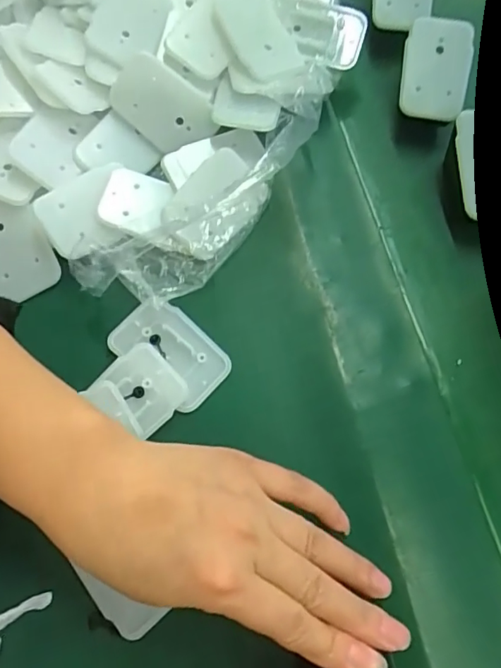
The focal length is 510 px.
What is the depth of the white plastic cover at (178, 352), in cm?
29.8
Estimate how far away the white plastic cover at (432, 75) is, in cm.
33.1
